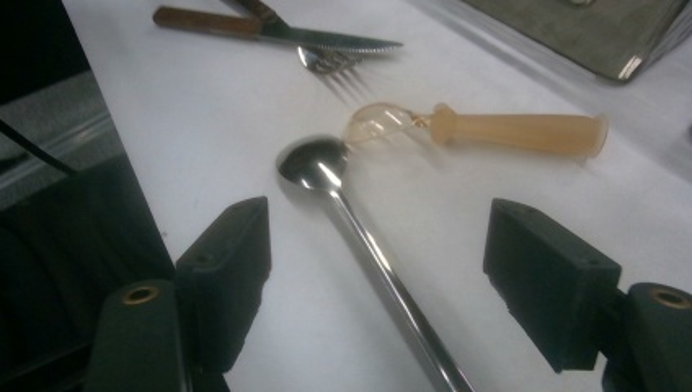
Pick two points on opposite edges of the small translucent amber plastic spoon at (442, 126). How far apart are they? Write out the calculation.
True size ≈ 12.9 cm
Endpoints: (348, 122), (606, 135)
Apparent size = sqrt((606 - 348)^2 + (135 - 122)^2) = 258 px
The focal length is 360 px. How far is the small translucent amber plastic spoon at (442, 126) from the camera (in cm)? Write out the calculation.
Distance = focal length * true size / apparent size = 360 * 12.9 / 258 = 18.0 cm
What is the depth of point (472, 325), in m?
0.144
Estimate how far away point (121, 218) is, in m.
0.286
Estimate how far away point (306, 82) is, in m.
0.230
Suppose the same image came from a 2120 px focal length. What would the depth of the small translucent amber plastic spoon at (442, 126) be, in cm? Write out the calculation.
Distance = focal length * true size / apparent size = 2120 * 12.9 / 258 = 106.0 cm
